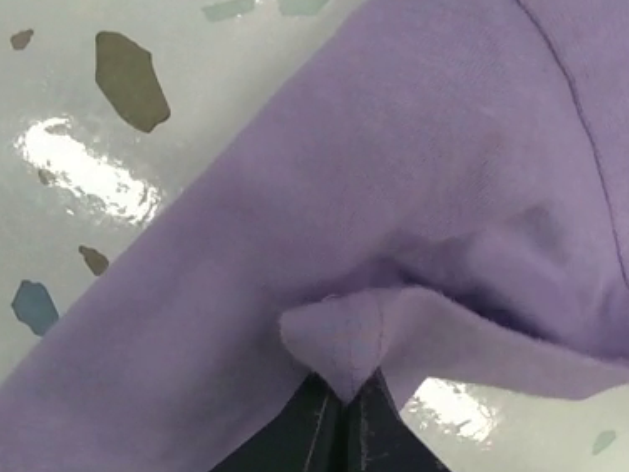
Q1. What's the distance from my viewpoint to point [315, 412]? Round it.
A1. ~0.11 metres

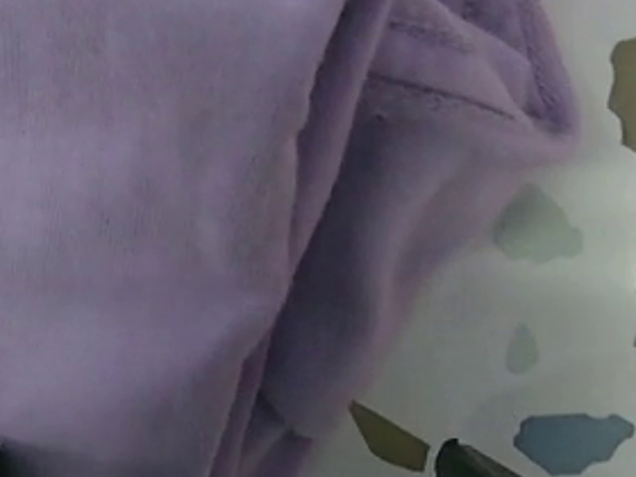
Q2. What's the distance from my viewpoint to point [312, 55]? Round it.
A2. ~0.08 metres

